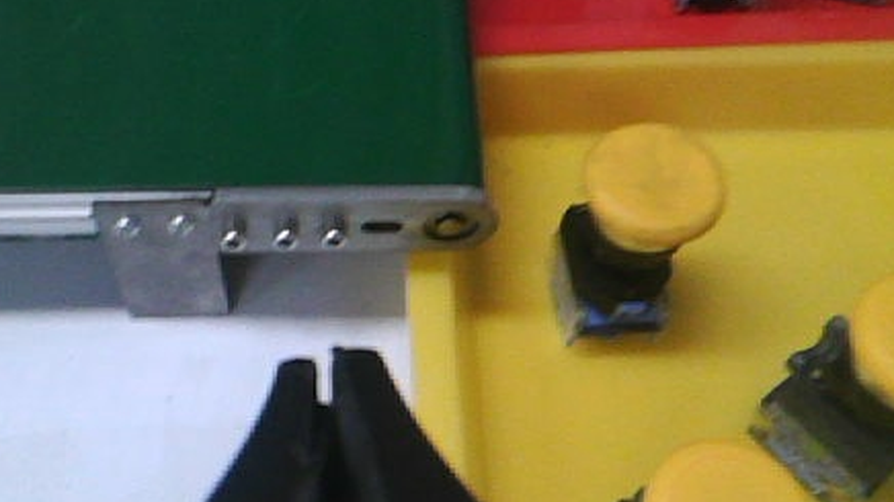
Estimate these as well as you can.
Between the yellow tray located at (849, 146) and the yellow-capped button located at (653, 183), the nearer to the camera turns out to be the yellow-capped button.
